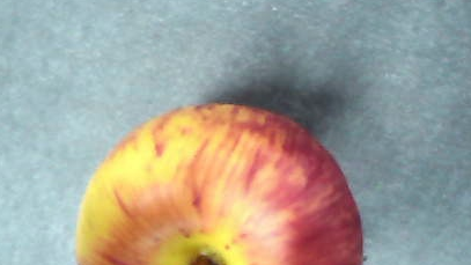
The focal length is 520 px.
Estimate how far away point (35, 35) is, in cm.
17.3
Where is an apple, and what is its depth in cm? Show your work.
Position in the image: (219, 230)
Edge pixels: (76, 253), (361, 253)
Size in pixels = 361 - 76 = 285 px
Physical size ~ 6.1 cm
Depth = focal length * physical size / size in pixels = 520 * 6.1 / 285 = 11.1 cm
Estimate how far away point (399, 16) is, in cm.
16.1
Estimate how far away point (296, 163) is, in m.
0.104
